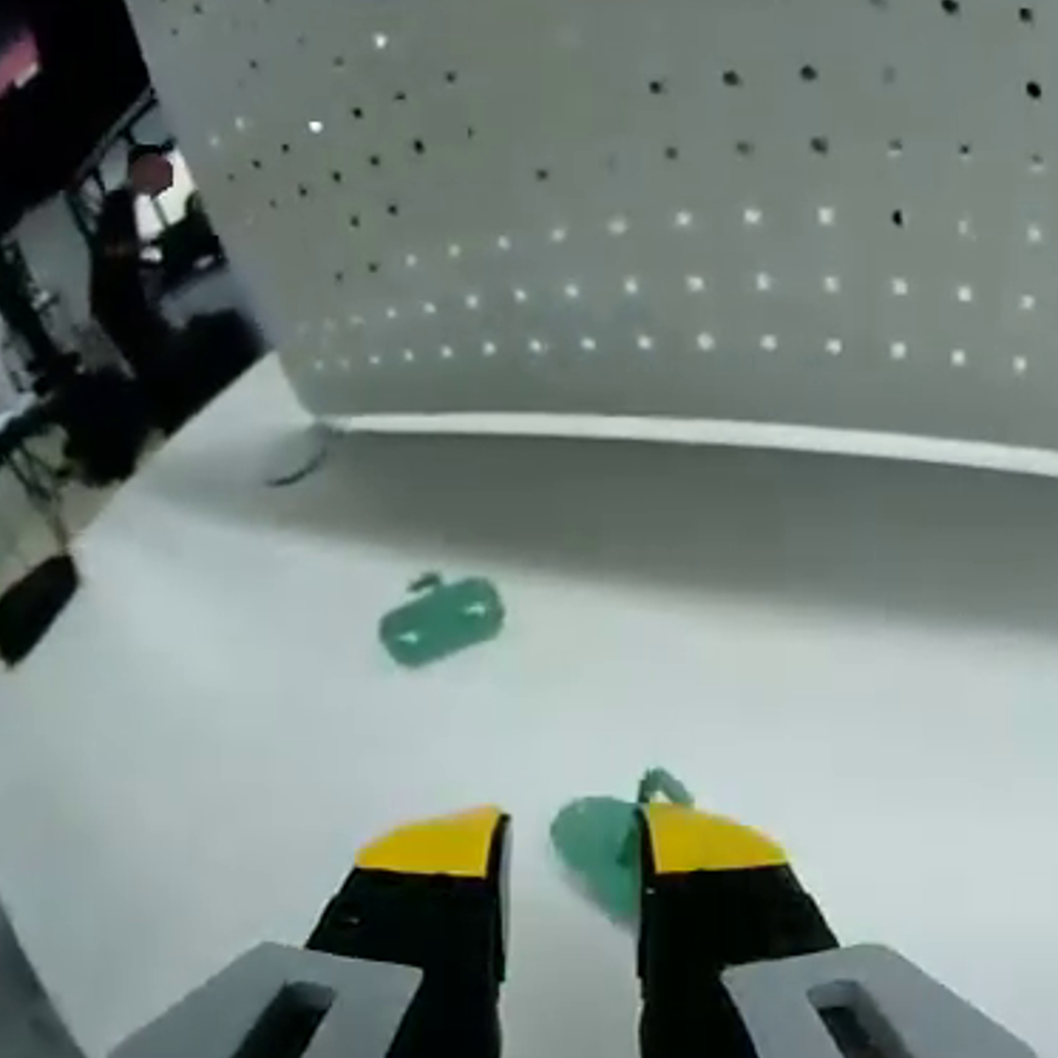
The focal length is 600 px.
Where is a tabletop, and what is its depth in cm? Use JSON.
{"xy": [1014, 767], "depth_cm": 12.5}
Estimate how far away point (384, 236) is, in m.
0.248
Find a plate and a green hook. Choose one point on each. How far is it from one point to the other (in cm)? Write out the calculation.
Plate: at (441, 619), depth ≈ 20.3 cm
Green hook: at (608, 849), depth ≈ 13.8 cm
Gap across the image ≈ 7.4 cm
Depth gap = 20.3 − 13.8 = 6.5 cm
Total distance = √(gap across the image² + depth gap²) = √(7.4² + 6.5²) = 9.8 cm
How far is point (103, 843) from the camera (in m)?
0.172
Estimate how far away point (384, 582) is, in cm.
24.9
